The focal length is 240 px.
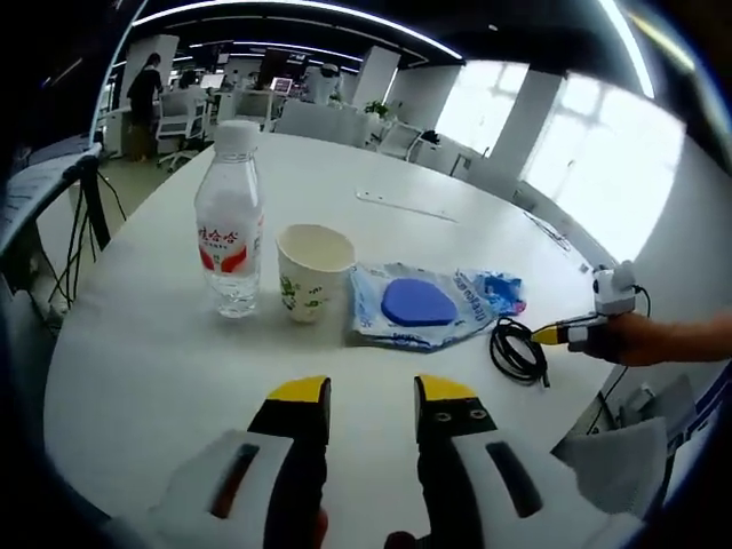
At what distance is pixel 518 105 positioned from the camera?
221.1 centimetres

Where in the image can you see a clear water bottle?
[229, 229]

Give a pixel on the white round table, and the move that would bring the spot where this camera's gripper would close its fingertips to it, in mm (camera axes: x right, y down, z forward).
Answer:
[378,172], offset (18, -386, 633)

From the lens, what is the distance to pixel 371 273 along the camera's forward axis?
0.318 metres

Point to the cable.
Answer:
(517, 349)

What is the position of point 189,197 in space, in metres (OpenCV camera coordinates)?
(-0.334, -0.137, 0.329)

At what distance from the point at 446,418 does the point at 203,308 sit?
0.236 m

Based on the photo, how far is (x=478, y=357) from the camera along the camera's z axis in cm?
27.3

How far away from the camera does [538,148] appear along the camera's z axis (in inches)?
84.75

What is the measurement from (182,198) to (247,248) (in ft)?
1.033

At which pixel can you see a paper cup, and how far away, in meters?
(311, 269), 0.182 meters

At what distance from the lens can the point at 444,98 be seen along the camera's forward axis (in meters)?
3.775

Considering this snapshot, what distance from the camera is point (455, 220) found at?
2.095 feet

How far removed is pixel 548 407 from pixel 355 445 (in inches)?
10.83

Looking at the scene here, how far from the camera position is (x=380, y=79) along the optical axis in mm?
4618

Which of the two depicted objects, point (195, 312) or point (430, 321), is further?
point (430, 321)

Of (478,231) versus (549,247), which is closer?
(478,231)

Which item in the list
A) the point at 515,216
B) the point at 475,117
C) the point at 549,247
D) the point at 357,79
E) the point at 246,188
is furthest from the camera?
the point at 357,79

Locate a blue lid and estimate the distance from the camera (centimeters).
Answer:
[418,302], 29.9 centimeters

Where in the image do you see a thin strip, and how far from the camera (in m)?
(406, 206), 0.580 m

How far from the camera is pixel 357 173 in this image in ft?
2.199

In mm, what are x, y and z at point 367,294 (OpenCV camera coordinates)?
(-6, 25, 277)

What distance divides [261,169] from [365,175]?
308 mm
